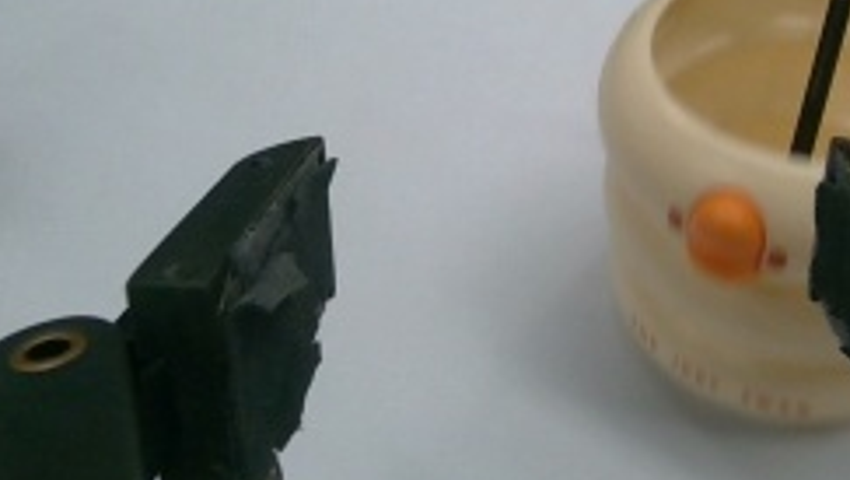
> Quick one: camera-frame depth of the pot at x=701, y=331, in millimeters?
Its depth is about 196 mm.
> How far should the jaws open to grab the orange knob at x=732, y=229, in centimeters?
About 1.6 cm.
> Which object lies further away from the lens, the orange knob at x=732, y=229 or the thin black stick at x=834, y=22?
The thin black stick, I'd say.
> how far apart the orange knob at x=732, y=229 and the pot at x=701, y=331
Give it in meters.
I'd say 0.049 m.
